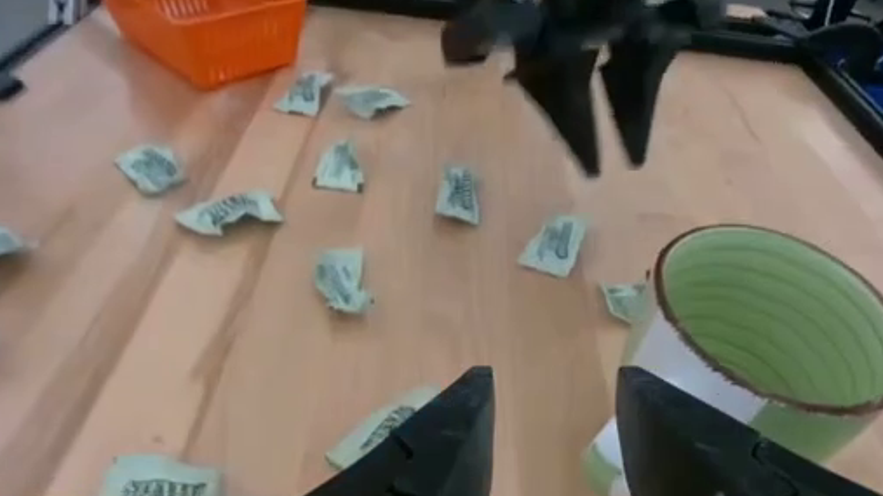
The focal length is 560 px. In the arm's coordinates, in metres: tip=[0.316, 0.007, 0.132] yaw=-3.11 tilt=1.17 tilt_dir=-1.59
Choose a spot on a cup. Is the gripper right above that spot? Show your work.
Cup: pixel (775, 340)
Going straight down, the gripper lands: below the image
Offset right in the image ~ 0.112 m
Offset up in the image ~ 0.089 m
Image right, in the arm's axes = (cos(yaw), sin(yaw)) = (cos(-3.11), sin(-3.11)) = (-1.000, -0.032)
Image up, in the arm's axes = (-sin(yaw), cos(yaw)) = (0.032, -1.000)
Move = offset right * image right + offset up * image up = 0.112 * (-1.000, -0.032) + 0.089 * (0.032, -1.000) = (-0.109, -0.093) m
Target = tip + move = (0.316, 0.007) + (-0.109, -0.093) = (0.207, -0.086) m
Length of the move = sqrt((-0.109)**2 + (-0.093)**2) = 0.143 m
Lined up (within 0.02 m)? 0.143 >= 0.02, so no
